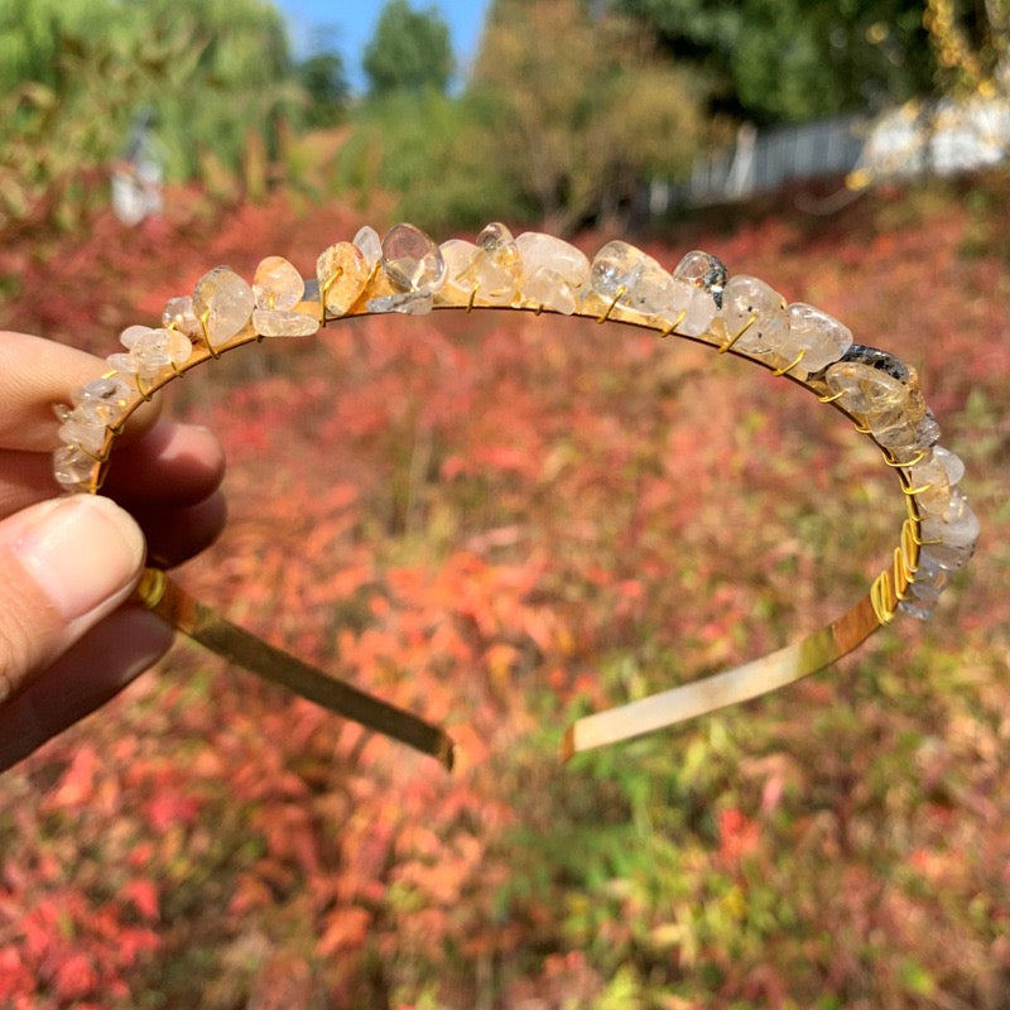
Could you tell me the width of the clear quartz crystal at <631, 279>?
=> Roughly 0.8cm.
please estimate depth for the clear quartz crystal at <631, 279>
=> Roughly 16.7cm.
